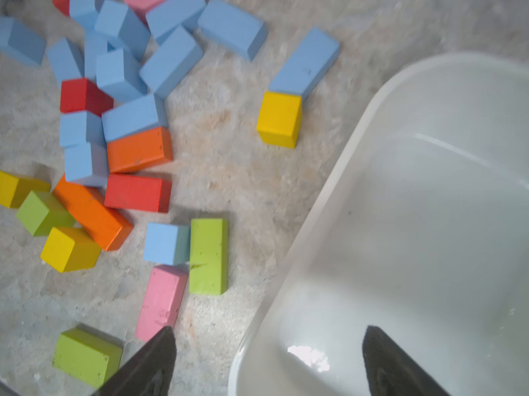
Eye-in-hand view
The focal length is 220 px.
Looking from the camera, where would a wedge on the light blue block at (315, 54) stop it from drifting sideways into the green brick at (209, 230), left or right?
[A] left [B] right

A

Which side of the light blue block at (315, 54), right or left from the camera's view, is nearer to the separate blue block at (229, 26) for a hand to reach in?
[A] right [B] left

B

Measuring in pixels up from the bottom edge of the photo, is the green brick at (209, 230) at a greater height than the separate blue block at (229, 26)?
[A] no [B] yes

A

